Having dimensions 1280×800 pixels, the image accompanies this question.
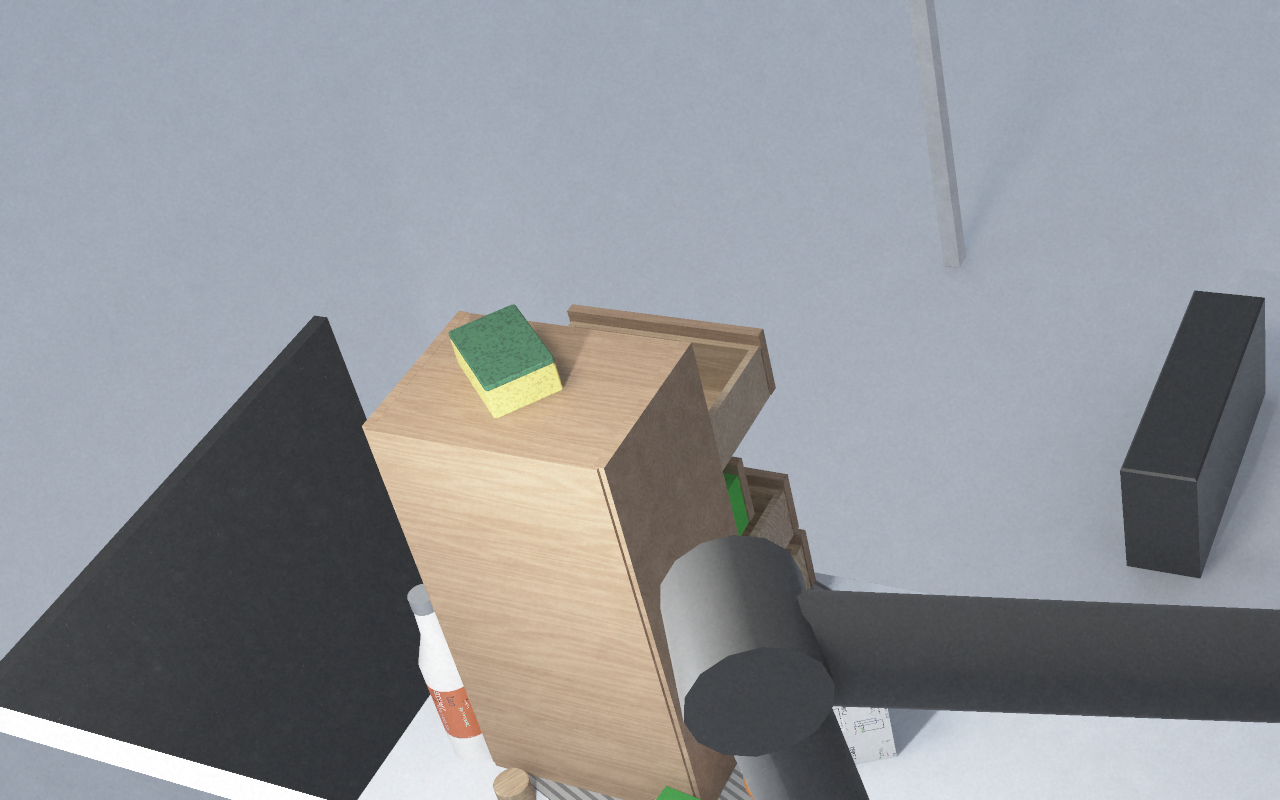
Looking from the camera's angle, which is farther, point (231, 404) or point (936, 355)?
point (231, 404)

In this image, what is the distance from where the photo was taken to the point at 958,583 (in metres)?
3.393

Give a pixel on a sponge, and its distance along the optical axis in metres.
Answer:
(505, 361), 1.726 metres

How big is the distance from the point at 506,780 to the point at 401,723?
1.975ft

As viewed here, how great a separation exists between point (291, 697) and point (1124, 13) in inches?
129.91

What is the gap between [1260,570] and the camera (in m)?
3.266

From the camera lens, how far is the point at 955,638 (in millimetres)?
1312

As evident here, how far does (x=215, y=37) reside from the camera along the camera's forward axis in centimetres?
588.5

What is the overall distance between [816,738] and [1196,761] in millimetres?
667

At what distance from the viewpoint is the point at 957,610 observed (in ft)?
4.354

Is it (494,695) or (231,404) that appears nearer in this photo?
(494,695)

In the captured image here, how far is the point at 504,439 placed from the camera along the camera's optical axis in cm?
170.0

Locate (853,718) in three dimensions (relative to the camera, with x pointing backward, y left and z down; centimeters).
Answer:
(-190.4, -21.6, 32.2)

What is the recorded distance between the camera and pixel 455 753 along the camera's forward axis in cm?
206.9

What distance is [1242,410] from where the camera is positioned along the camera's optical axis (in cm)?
341.8

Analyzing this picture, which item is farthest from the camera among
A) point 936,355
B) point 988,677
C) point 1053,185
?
point 1053,185

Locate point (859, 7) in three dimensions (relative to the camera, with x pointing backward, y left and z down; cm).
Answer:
(-515.4, -60.0, -107.3)

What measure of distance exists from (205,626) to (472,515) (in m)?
0.552
